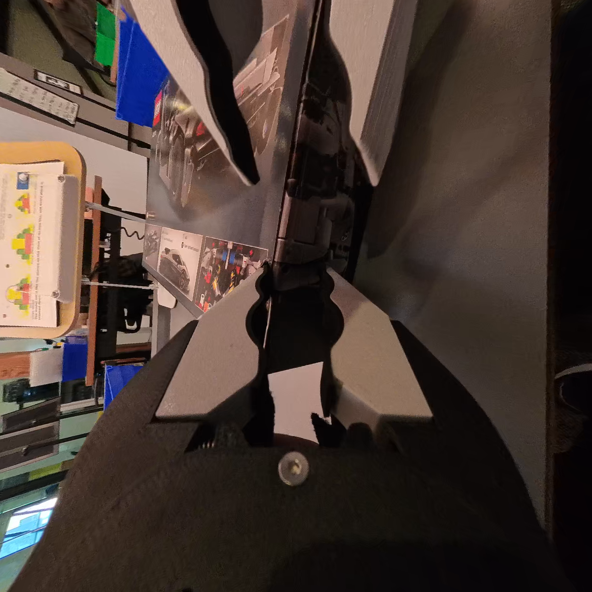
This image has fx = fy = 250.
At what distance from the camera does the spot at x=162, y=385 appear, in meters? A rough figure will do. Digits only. 0.07
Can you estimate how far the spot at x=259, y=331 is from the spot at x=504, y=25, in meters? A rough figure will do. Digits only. 0.18
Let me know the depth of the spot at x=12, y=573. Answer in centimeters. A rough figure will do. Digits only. 383
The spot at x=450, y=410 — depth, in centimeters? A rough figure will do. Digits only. 6
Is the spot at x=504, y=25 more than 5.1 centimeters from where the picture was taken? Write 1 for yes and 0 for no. 1
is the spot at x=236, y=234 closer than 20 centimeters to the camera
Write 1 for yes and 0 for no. 1
